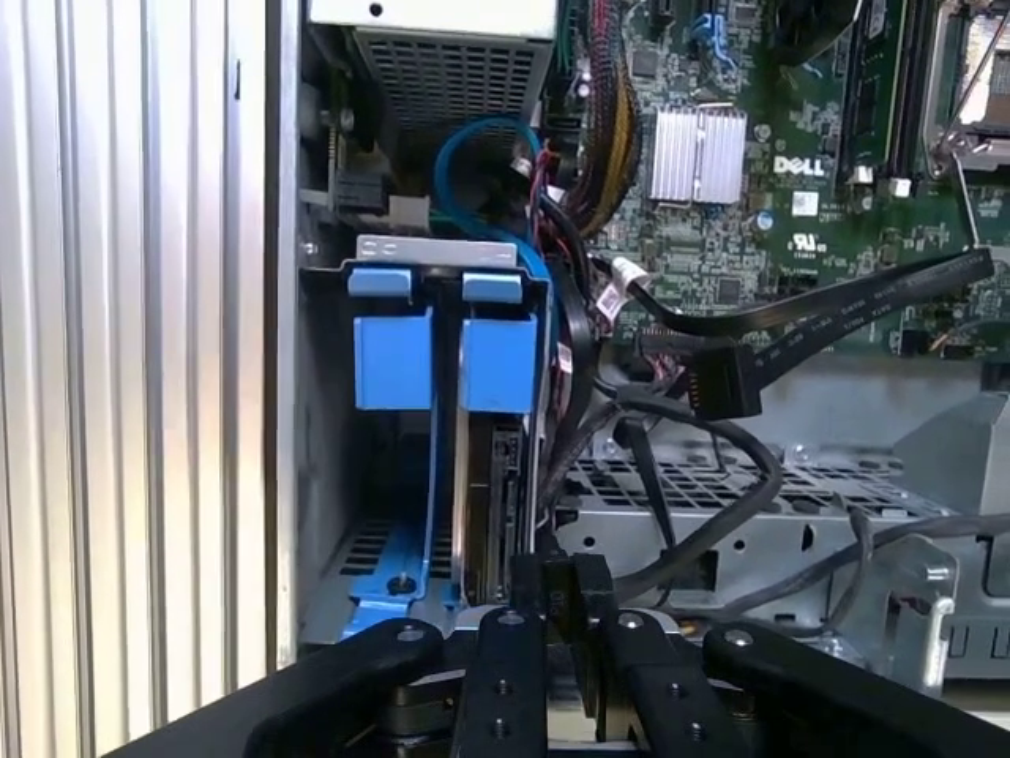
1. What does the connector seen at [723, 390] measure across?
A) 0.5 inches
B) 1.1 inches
A) 0.5 inches
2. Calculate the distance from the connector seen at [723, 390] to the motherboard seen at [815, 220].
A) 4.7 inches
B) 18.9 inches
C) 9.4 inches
C) 9.4 inches
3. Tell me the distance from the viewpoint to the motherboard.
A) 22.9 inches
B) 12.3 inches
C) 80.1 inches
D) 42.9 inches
B) 12.3 inches
